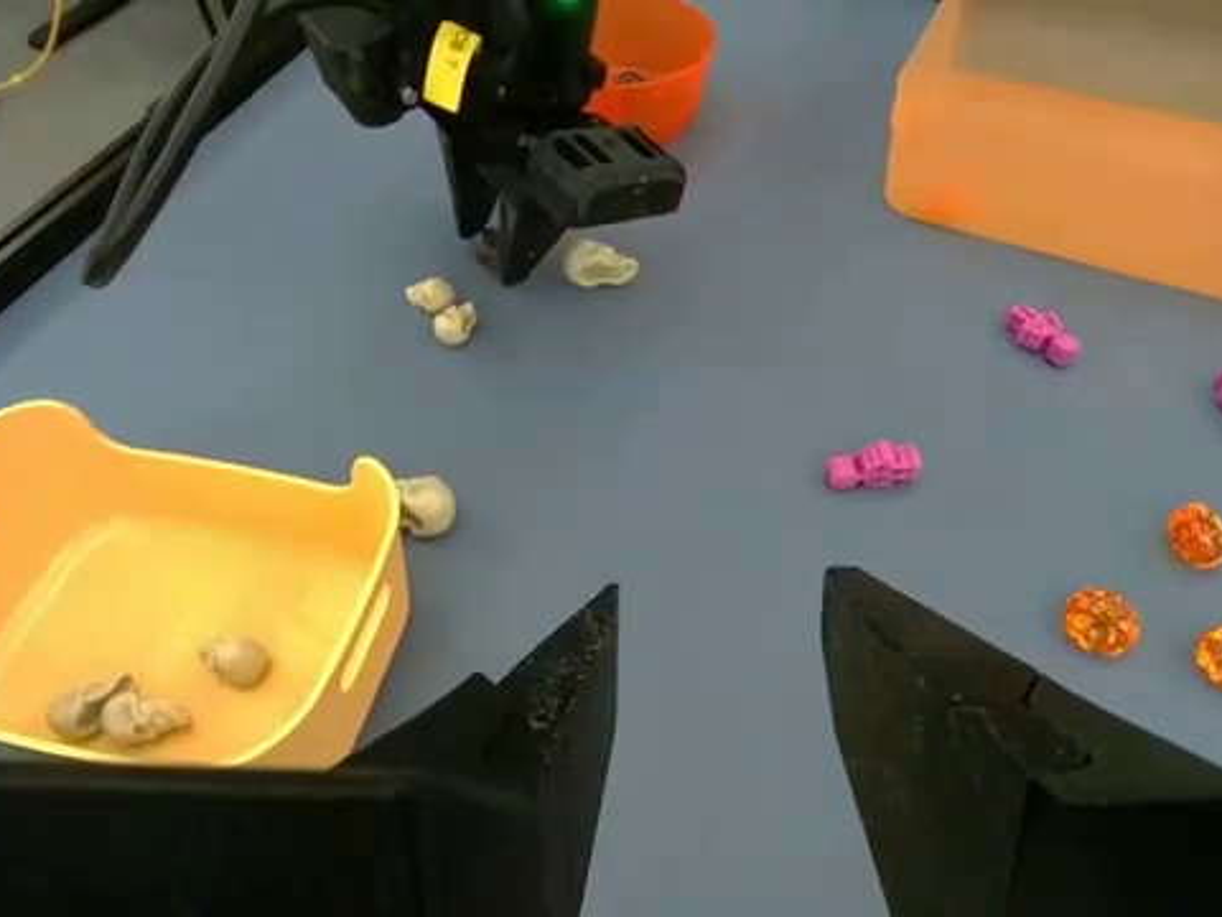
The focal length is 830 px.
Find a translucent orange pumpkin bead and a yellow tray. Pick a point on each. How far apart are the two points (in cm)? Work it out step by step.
Translucent orange pumpkin bead: at (1103, 620), depth ≈ 27.9 cm
Yellow tray: at (136, 551), depth ≈ 30.2 cm
Offset in the image plane ≈ 34.4 cm
Depth offset = 30.2 − 27.9 = 2.3 cm
Straight-line distance = √(offset in the image plane² + depth offset²) = √(34.4² + 2.3²) = 34.5 cm
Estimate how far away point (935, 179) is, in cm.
40.4
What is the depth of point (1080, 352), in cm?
36.5
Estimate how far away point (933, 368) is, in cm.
36.0
